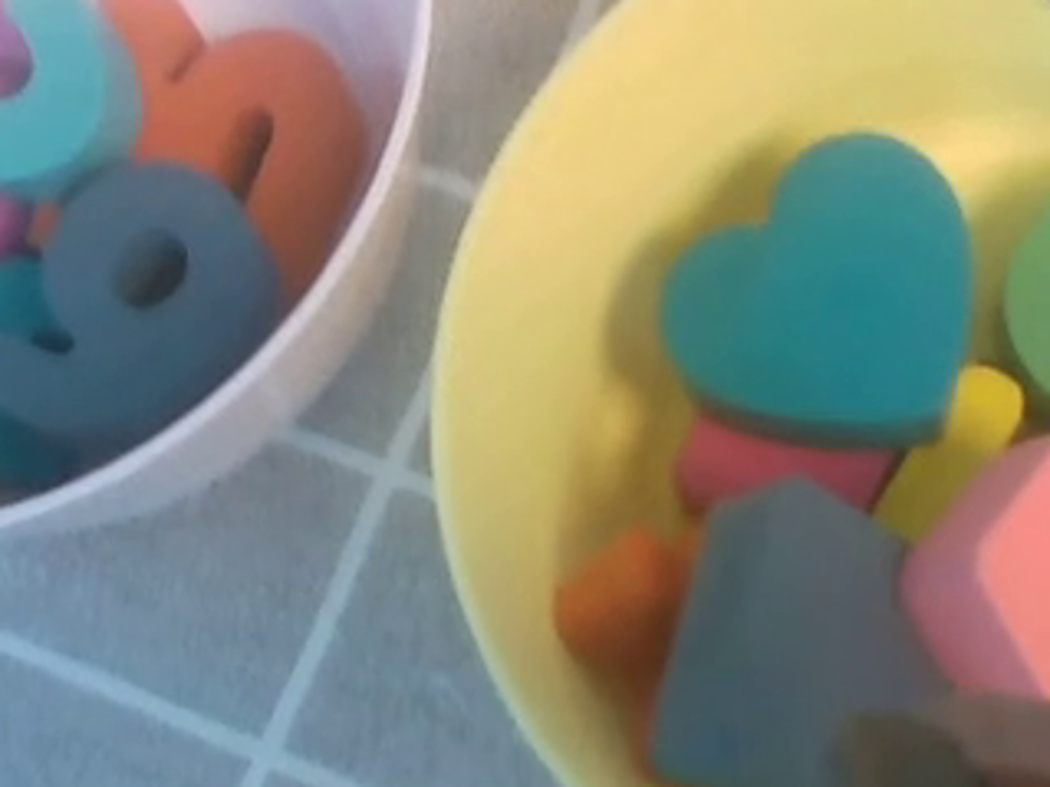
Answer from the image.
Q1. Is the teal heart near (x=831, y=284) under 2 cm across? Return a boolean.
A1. false

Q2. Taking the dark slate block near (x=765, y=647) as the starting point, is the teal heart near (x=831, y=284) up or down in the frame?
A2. up

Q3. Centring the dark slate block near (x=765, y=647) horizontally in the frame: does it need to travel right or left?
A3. left

